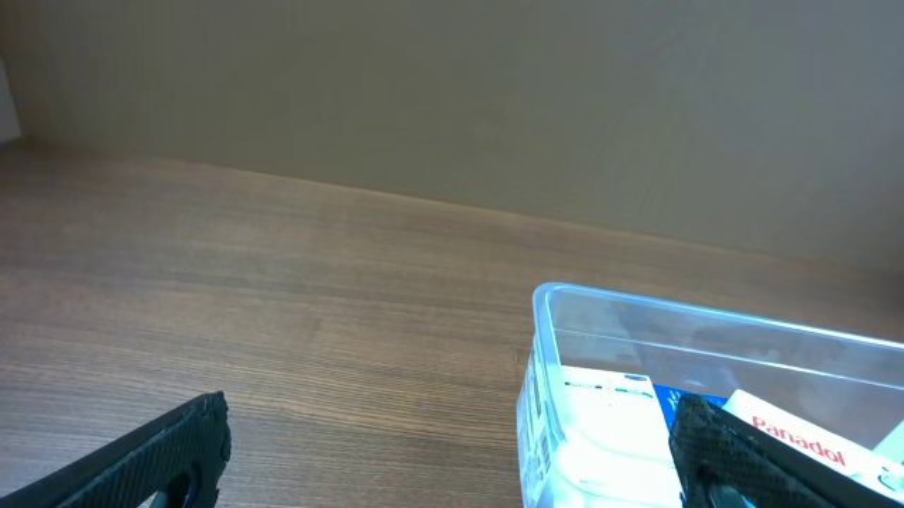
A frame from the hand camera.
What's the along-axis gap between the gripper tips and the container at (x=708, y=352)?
The container at (x=708, y=352) is 0.191 meters ahead.
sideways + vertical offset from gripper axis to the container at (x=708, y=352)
It's 0.181 meters to the right and 0.132 meters down in the gripper's frame.
